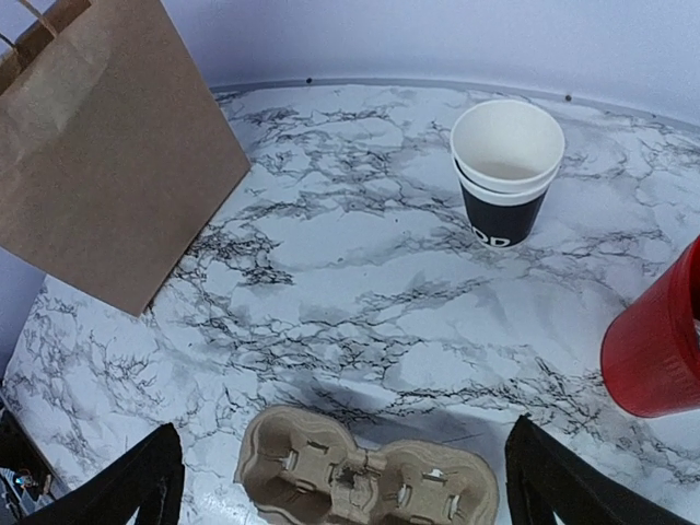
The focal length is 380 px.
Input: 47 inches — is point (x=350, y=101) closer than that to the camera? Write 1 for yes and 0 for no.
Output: 1
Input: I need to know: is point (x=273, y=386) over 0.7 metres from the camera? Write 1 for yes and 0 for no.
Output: 0
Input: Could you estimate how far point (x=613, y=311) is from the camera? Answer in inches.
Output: approx. 11.2 inches
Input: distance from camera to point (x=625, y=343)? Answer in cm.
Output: approx. 22.6 centimetres
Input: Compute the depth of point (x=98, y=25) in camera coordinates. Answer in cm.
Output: approx. 23.7 centimetres
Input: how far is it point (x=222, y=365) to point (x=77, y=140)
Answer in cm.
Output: approx. 27.2 centimetres
